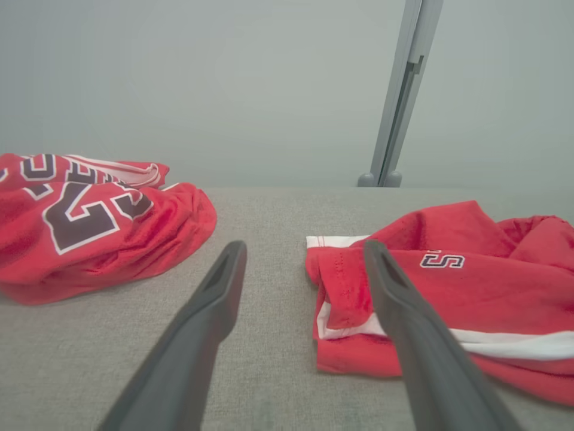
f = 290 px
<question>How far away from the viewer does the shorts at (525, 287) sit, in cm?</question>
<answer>Around 18 cm.</answer>
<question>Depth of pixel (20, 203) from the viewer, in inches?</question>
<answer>Around 8 in.</answer>
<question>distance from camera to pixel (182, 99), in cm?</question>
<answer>Around 58 cm.</answer>
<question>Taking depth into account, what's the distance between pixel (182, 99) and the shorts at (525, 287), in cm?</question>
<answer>Around 60 cm.</answer>
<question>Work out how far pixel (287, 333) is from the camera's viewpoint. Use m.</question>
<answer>Around 0.21 m.</answer>
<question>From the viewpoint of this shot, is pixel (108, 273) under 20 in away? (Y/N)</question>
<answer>Y.</answer>
